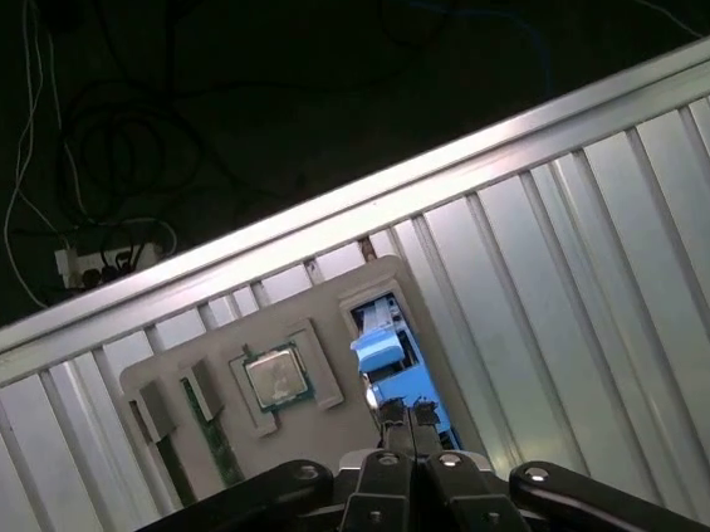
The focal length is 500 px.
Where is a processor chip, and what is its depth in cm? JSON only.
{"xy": [275, 374], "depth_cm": 31.8}
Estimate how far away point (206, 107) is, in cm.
116.0
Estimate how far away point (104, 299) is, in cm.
33.6
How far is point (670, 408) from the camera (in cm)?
34.1
